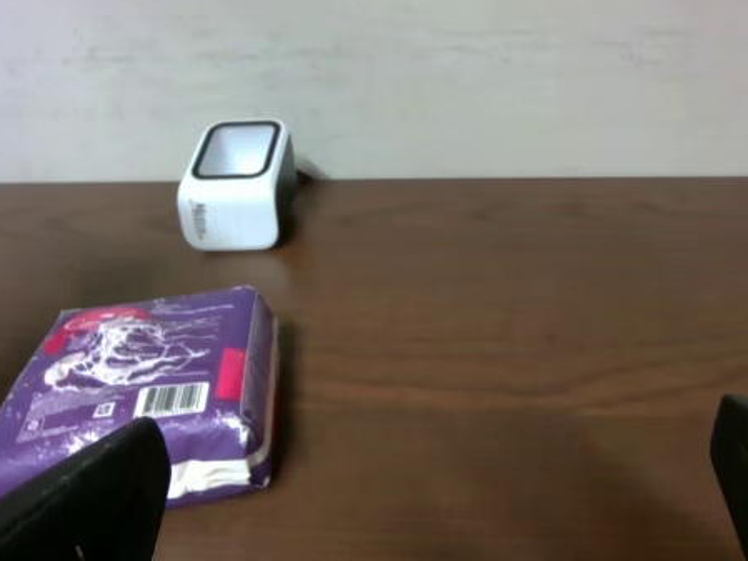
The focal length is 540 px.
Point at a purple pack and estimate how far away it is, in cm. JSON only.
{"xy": [167, 360], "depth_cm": 28.0}
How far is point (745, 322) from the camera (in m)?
0.381
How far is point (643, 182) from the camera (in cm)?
58.9
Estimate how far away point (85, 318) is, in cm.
31.4
